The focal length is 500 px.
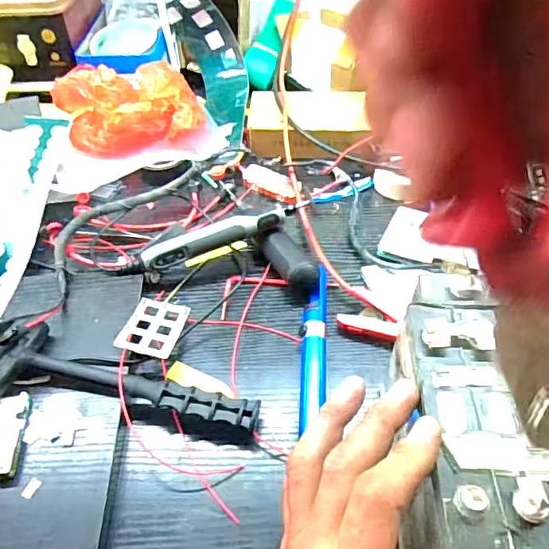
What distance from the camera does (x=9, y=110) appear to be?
592mm

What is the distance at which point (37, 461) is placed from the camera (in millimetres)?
346

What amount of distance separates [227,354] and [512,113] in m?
0.32

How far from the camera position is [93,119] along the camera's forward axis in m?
0.59

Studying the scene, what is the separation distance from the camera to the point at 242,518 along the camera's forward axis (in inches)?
13.02

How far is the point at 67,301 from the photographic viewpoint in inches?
17.35

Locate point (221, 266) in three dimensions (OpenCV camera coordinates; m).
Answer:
(-0.053, -0.008, 0.502)

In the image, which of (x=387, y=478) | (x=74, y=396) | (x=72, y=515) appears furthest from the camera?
(x=74, y=396)

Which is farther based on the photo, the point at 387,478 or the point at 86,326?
the point at 86,326

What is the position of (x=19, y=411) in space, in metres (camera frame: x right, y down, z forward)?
(-0.186, 0.100, 0.366)

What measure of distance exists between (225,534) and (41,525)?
117mm

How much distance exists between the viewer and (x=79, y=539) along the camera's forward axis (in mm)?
313

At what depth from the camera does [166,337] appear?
0.41 meters

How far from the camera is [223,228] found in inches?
18.31

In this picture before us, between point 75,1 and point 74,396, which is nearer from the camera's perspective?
point 74,396

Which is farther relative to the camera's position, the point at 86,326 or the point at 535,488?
the point at 86,326

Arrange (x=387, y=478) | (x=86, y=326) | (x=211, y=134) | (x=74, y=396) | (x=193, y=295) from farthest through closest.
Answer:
(x=211, y=134), (x=193, y=295), (x=86, y=326), (x=74, y=396), (x=387, y=478)

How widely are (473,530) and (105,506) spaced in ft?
0.75

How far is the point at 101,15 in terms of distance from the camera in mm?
727

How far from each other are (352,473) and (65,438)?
0.22 metres

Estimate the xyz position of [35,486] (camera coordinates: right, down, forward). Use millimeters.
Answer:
(-159, 141, 335)

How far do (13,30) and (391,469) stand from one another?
0.66 m

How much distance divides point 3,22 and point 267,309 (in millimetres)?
490
